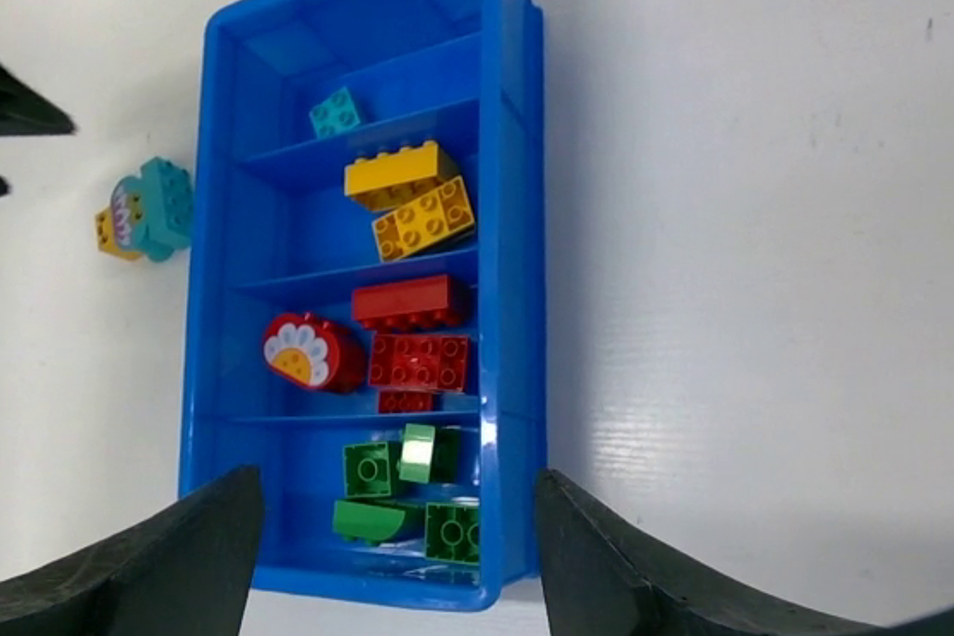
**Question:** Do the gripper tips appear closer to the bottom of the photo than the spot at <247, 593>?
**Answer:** no

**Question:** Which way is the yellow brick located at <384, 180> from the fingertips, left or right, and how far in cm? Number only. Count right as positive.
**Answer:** -1.8

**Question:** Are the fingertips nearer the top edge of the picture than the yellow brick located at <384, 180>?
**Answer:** no

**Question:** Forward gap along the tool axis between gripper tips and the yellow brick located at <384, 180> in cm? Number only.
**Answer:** 27.4

